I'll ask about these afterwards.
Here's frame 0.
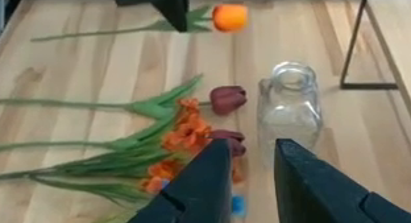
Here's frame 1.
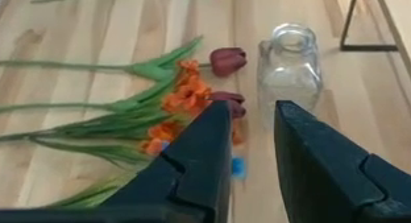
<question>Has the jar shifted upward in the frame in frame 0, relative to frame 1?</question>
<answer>No.</answer>
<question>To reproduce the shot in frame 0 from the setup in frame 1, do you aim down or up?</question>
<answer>Up.</answer>
